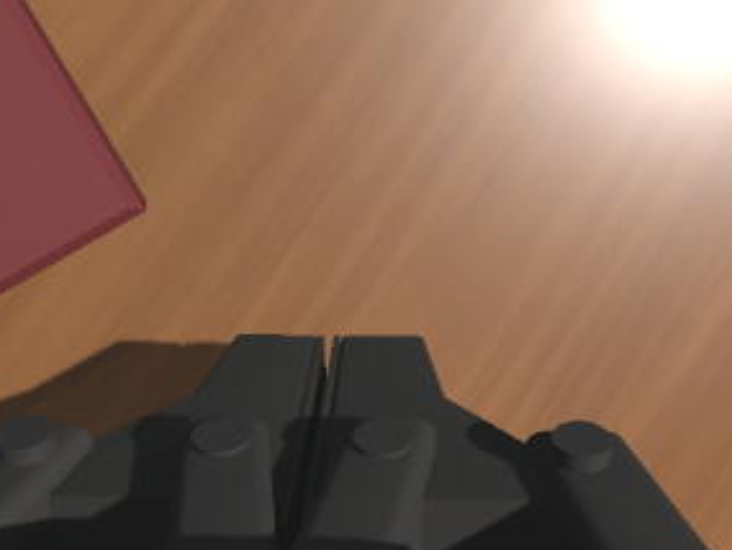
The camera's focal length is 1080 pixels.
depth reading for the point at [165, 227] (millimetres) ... 121
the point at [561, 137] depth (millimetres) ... 128
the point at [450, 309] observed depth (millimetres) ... 128
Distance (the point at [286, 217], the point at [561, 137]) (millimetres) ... 35
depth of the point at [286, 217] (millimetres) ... 123
